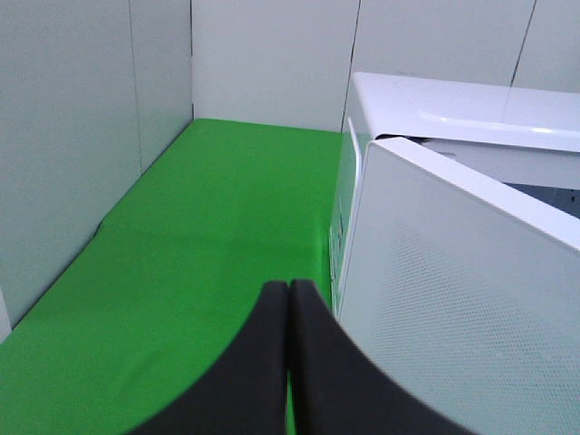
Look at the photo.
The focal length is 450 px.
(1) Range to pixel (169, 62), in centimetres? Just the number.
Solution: 86.8
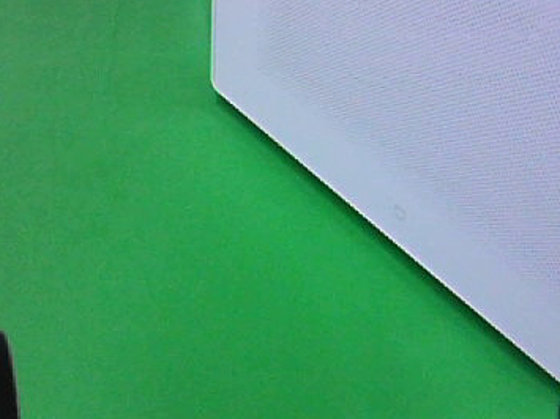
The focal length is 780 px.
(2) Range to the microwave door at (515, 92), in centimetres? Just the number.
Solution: 32.6
